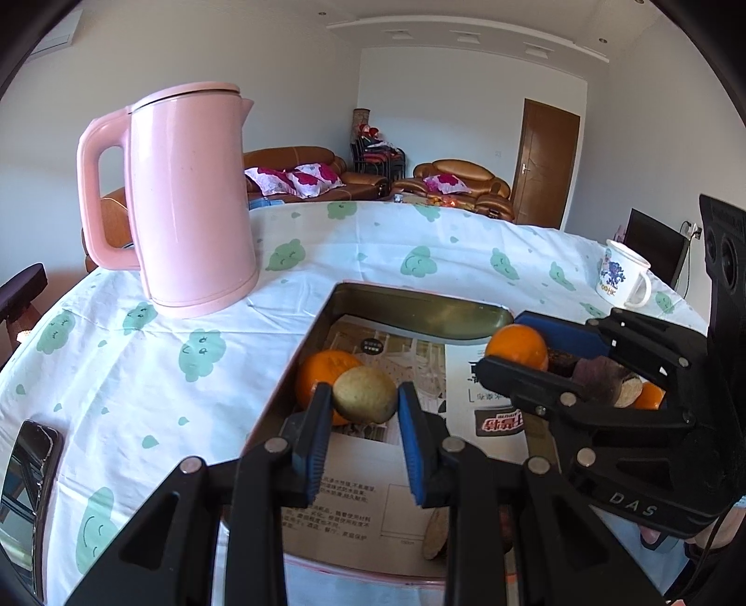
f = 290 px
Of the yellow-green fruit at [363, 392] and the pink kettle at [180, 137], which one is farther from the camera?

pink kettle

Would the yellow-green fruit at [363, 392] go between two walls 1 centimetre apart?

no

